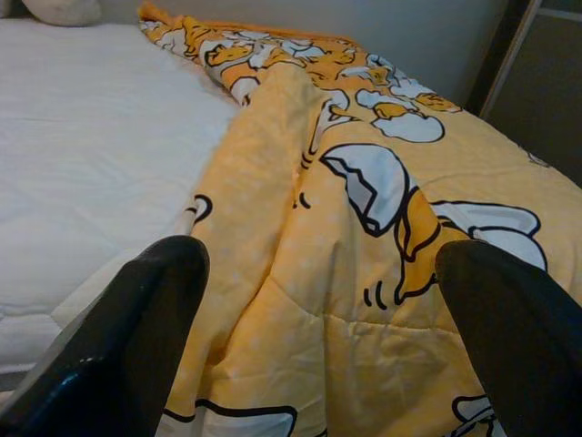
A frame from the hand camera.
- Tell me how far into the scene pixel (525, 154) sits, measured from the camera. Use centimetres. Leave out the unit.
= 65.0
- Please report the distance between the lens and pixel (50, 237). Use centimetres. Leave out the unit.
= 37.7
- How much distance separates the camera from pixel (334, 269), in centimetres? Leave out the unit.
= 35.9
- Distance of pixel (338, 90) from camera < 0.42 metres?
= no
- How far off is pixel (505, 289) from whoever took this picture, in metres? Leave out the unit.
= 0.075
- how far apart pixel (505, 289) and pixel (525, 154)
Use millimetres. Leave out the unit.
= 692
